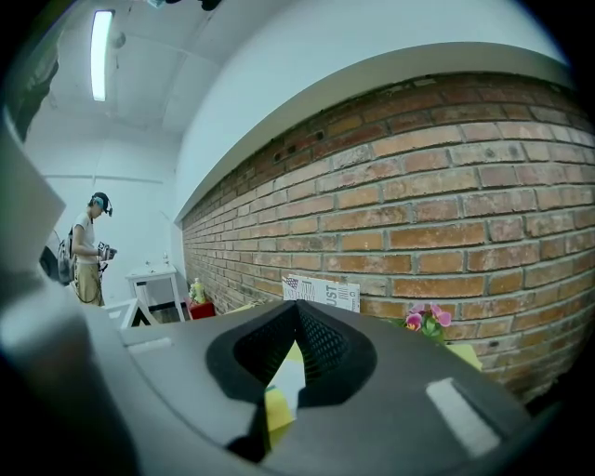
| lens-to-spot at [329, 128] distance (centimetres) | 38 |
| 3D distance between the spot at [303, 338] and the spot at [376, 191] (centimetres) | 35 |
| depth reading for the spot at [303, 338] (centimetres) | 9 |
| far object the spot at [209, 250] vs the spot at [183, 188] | spot at [183, 188] |
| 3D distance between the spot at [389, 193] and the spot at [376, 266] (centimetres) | 18 |
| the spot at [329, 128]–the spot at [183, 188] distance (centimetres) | 152 |
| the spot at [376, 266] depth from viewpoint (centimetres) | 32 |
